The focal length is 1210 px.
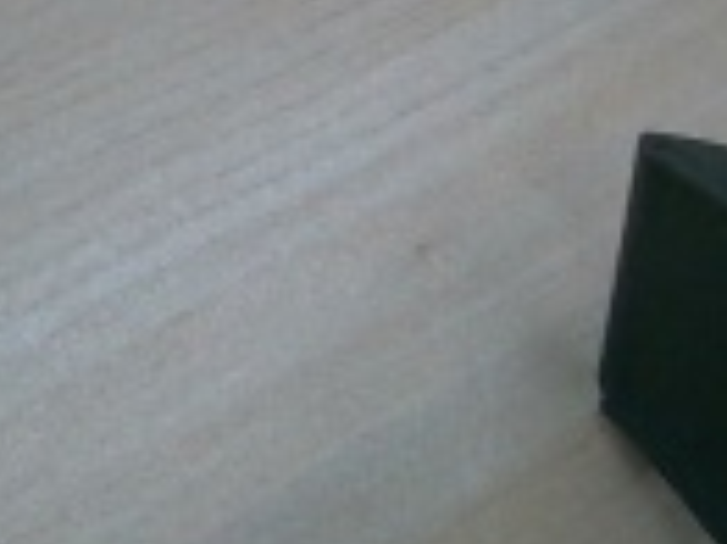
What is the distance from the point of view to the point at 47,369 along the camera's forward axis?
105mm

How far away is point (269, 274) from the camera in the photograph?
0.371ft

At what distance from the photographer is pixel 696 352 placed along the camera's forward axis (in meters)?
0.091

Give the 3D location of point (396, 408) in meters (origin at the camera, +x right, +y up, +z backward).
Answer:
(0.002, -0.012, -0.111)

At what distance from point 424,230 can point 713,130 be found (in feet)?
0.106

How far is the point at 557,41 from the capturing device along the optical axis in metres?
0.130

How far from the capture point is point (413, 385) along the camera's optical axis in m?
0.113

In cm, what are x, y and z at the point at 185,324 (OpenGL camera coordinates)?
(-1.6, -0.5, -10.9)

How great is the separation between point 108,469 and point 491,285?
1.55 inches

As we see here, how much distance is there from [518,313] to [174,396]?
0.108 ft

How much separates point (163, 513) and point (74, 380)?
1.4cm

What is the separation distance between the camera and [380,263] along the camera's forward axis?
4.58 inches

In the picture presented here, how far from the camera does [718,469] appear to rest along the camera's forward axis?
0.301 ft

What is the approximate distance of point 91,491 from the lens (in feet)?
0.334

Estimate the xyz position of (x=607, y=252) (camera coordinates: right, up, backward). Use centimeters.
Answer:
(2.2, 0.2, -12.3)

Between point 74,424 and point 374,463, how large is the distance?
0.026m

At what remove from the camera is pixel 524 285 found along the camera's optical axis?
11.9 centimetres
